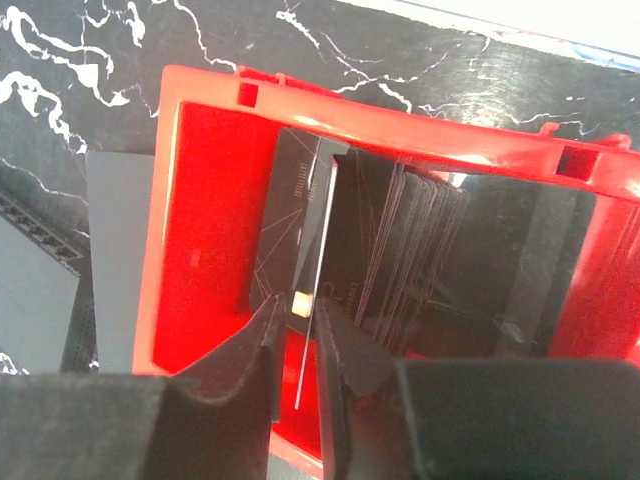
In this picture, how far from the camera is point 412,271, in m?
Maybe 0.186 m.

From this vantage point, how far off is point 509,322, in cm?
Close to 17.9 cm.

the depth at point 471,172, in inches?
Approximately 6.9 in.

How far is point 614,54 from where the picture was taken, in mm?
The depth is 156 mm.

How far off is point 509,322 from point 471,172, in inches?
I get 2.5 in.

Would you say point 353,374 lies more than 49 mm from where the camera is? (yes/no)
Yes

